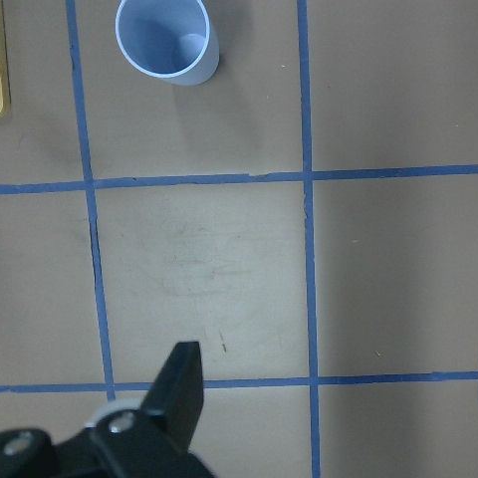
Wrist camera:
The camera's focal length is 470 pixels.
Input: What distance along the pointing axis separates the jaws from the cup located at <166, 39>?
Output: roughly 35.8 cm
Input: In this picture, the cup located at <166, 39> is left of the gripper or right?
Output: left
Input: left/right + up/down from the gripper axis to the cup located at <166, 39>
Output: 16.4 cm to the left, 17.2 cm up
